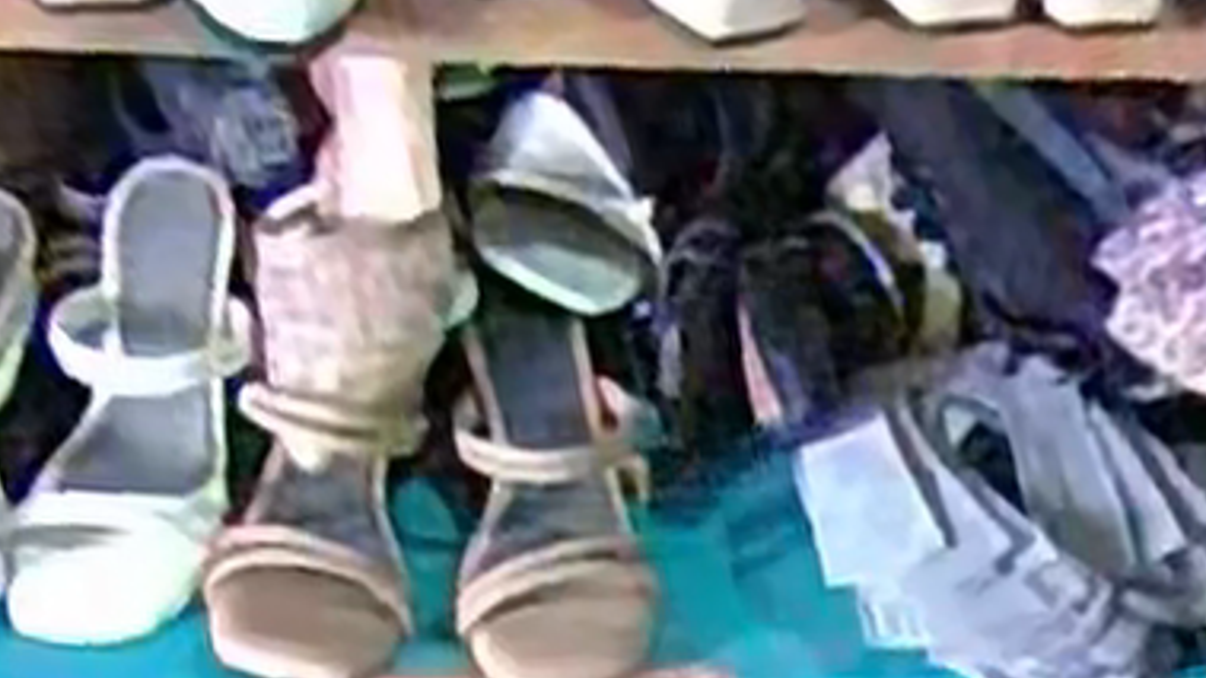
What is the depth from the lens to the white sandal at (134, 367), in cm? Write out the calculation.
Edge pixels: (177, 156), (98, 647)
Actual size across the line of sight ≈ 22.0 cm
Size in pixels = √((177 − 98)² + (647 − 156)²) = 497 px
Focal length ≈ 2440 px
Distance = focal length × actual size ÷ size in pixels = 2440 × 22.0 ÷ 497 = 108.0 cm
